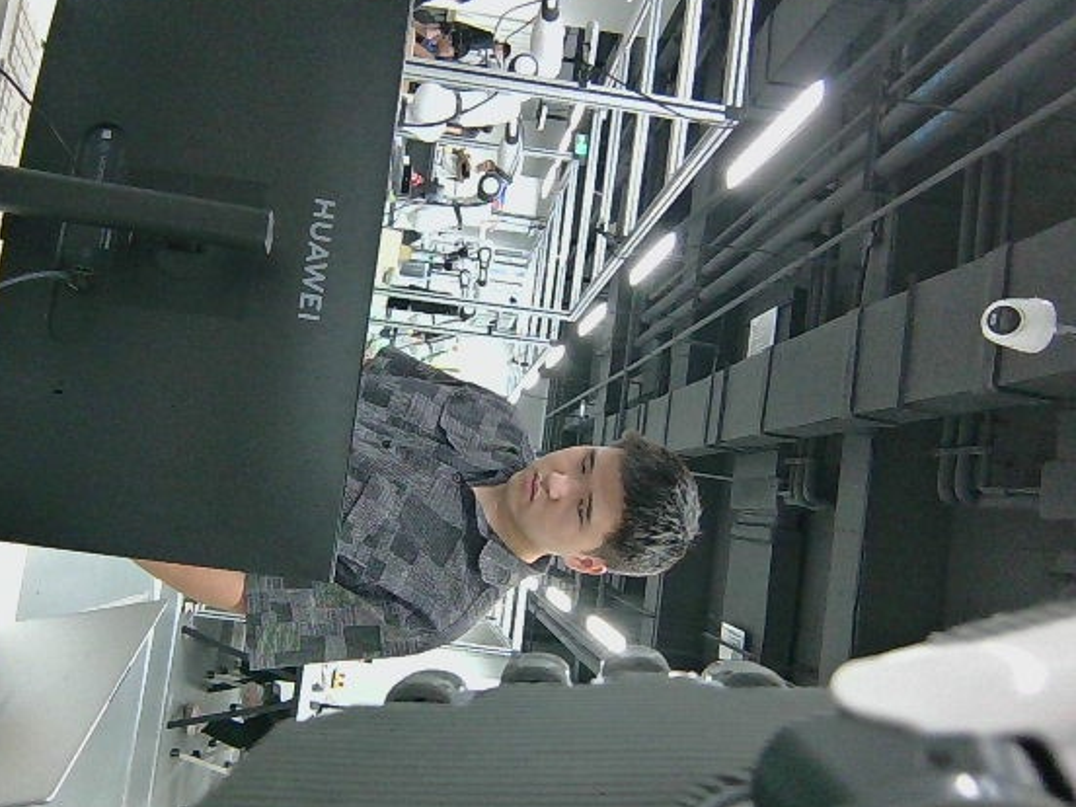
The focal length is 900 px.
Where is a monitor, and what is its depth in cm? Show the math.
Pixel: (168, 398)
Endpoints: (4, 236), (370, 288)
Apparent size = √((370 − 4)² + (288 − 236)²) = 370 px
True size ≈ 32.2 cm
Distance from the camera = focal length × true size ÷ apparent size = 900 × 32.2 ÷ 370 = 78.3 cm
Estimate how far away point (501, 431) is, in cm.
124.2
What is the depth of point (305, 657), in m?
1.107
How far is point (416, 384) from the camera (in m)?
1.252
